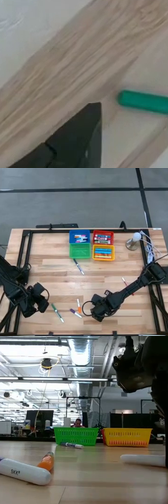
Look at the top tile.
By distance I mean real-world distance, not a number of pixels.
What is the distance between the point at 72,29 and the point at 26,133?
0.217 ft

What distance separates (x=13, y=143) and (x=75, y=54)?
63 mm

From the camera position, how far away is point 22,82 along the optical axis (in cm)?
18.7

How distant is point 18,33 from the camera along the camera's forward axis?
184 millimetres

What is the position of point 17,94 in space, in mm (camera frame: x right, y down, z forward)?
(-38, 6, 186)

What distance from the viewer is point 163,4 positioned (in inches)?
8.10

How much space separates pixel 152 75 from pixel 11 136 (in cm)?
9.5

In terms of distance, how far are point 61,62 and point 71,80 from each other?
0.013 m

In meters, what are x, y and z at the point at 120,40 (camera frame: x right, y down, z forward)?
(0.023, -0.028, 0.200)

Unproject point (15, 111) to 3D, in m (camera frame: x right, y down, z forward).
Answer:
(-0.039, 0.015, 0.186)

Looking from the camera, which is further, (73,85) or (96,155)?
(73,85)

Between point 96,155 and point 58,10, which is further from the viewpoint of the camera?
point 58,10

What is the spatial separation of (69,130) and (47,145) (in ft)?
0.033

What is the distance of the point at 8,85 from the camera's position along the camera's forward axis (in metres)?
0.185

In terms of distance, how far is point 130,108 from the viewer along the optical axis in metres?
0.204

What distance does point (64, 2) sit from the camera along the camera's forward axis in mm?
190

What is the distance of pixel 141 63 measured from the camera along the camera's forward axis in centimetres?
20.4

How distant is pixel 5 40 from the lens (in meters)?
0.183

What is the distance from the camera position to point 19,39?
0.185m

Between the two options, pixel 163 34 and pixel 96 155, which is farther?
pixel 163 34
